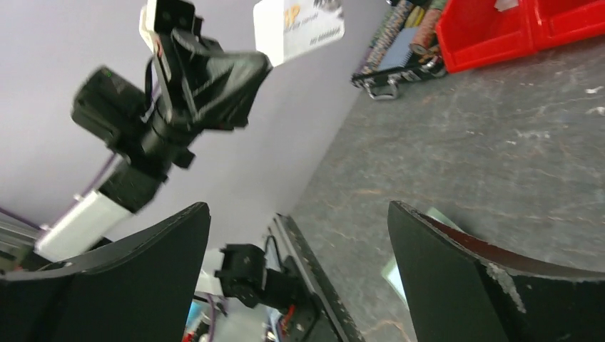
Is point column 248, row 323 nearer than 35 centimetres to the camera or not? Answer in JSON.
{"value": false}
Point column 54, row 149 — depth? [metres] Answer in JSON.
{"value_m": 0.669}
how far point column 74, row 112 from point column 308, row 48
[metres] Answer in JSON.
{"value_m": 0.272}
